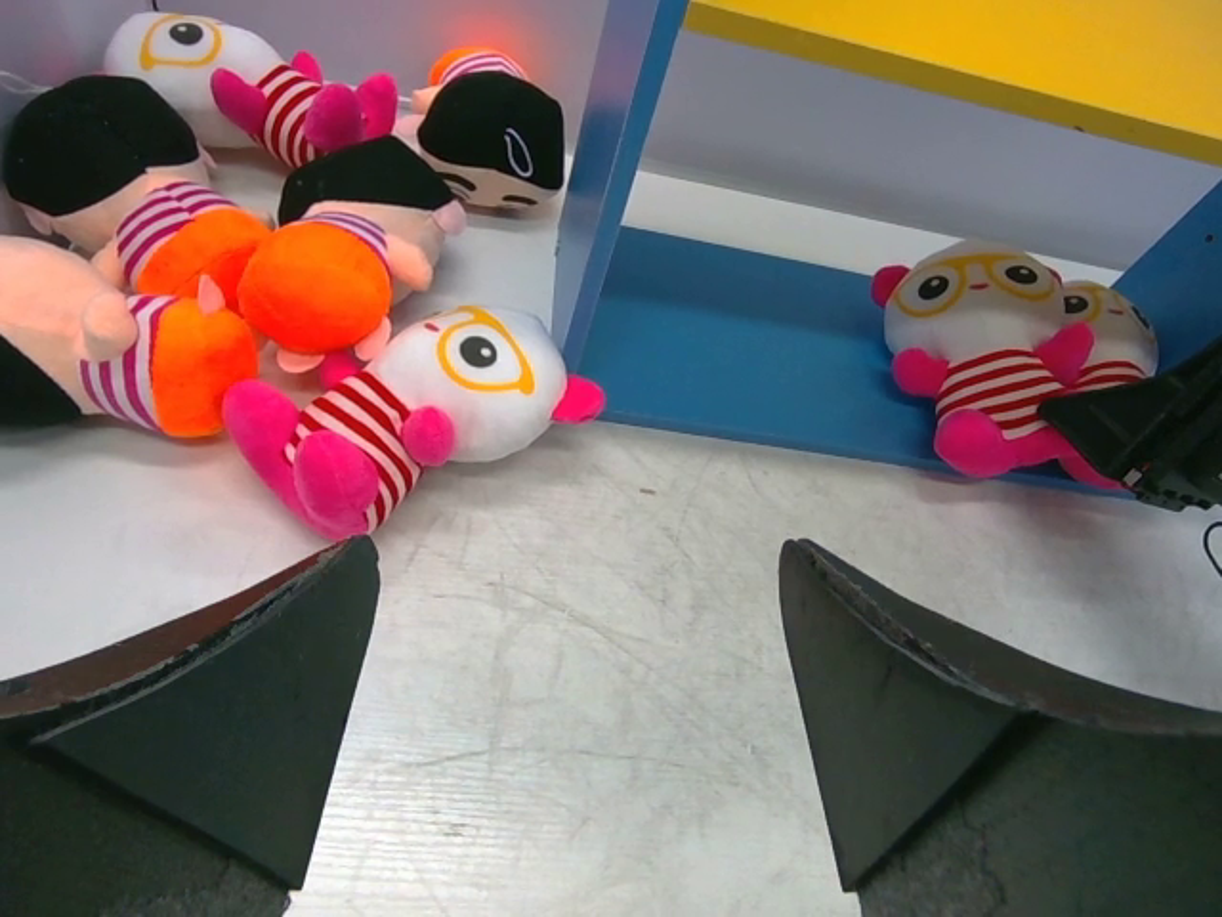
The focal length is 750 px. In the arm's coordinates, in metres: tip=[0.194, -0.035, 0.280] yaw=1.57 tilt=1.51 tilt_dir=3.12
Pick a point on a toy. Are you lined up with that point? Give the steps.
Toy: at (468, 383)
Where the gripper would land if lowered straight down: (469, 815)
Gap right in the picture: about -0.030 m
Gap up in the picture: about 0.198 m
Picture right, in the arm's axes = (cos(yaw), sin(yaw)) = (cos(1.57), sin(1.57)) = (0.001, 1.000)
Picture up, in the arm's axes = (-sin(yaw), cos(yaw)) = (-1.000, 0.001)
Move = gap right * picture right + gap up * picture up = -0.030 * (0.001, 1.000) + 0.198 * (-1.000, 0.001) = (-0.198, -0.030) m
Target = tip + move = (0.194, -0.035) + (-0.198, -0.030) = (-0.004, -0.065) m
Length of the move = sqrt((-0.198)^2 + (-0.030)^2) = 0.200 m
Lined up (within 0.02 m)? 0.200 >= 0.02, so no
